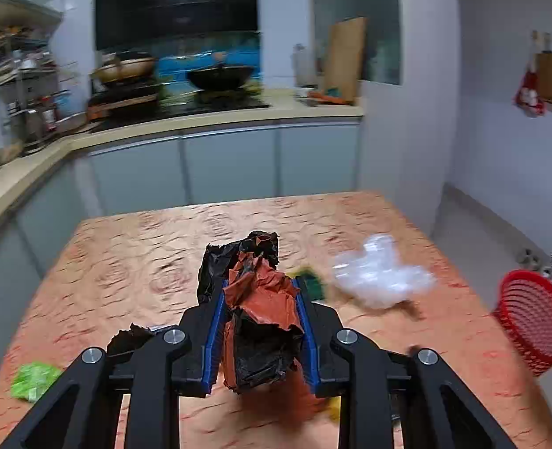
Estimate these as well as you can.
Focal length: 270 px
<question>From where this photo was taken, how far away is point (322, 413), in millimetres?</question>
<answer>204 millimetres</answer>
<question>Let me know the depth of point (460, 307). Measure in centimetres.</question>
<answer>29.7 centimetres</answer>
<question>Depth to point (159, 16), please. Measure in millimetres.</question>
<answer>959 millimetres</answer>
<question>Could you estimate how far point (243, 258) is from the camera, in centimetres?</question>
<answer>12.5 centimetres</answer>
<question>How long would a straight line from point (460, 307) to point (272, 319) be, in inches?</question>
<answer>13.2 inches</answer>
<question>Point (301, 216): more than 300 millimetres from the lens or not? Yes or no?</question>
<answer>yes</answer>
